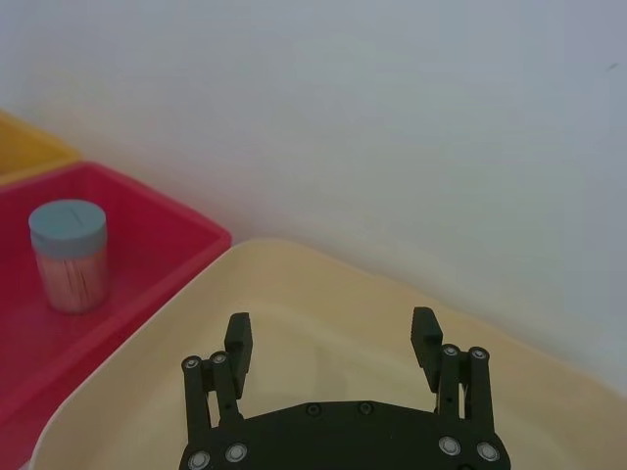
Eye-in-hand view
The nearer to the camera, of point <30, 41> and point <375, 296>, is point <375, 296>.
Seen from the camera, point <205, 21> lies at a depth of twelve inches.
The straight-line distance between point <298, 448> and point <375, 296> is eight inches.
